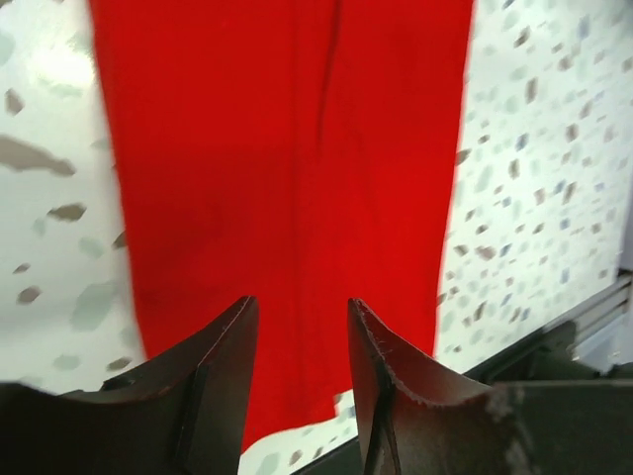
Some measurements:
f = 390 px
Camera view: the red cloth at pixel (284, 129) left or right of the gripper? left
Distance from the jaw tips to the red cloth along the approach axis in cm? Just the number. 10.6
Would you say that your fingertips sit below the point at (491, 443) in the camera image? no
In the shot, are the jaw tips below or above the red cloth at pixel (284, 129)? below
